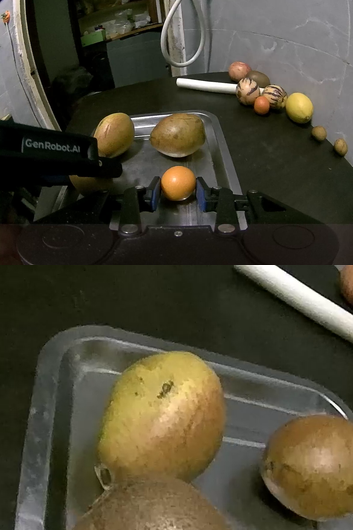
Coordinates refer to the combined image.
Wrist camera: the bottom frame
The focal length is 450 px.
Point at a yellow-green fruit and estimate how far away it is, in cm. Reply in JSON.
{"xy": [163, 418], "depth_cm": 17.0}
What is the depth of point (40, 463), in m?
0.174
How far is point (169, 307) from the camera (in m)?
0.300
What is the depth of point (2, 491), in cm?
17.9
